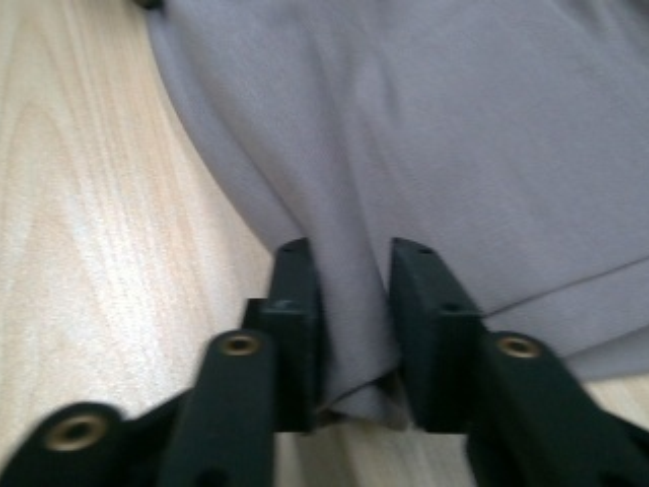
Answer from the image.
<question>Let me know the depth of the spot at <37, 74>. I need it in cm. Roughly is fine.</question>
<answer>14 cm</answer>
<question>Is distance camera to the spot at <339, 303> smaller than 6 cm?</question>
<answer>no</answer>
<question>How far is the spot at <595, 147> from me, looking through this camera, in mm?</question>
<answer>135 mm</answer>
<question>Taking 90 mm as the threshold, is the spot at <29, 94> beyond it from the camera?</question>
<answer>yes</answer>
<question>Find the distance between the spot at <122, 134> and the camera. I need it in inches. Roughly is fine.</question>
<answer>5 in</answer>
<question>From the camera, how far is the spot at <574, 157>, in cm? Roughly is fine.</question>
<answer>13 cm</answer>
